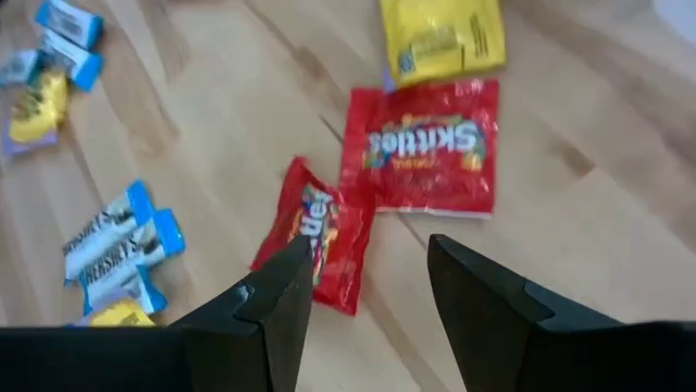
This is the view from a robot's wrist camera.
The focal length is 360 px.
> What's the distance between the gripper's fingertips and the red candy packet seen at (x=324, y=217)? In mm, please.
86 mm
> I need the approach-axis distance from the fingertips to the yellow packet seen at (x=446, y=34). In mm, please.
107 mm
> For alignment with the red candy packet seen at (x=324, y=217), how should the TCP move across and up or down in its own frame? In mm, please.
22 mm left, then 23 mm down
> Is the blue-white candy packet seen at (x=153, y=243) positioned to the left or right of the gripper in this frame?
left
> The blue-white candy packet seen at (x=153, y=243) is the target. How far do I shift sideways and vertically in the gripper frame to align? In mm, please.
138 mm left, then 57 mm down
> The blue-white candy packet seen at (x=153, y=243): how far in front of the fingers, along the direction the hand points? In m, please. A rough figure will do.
0.11 m
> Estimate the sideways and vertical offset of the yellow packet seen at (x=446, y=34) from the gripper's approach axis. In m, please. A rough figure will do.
0.04 m right, then 0.07 m up
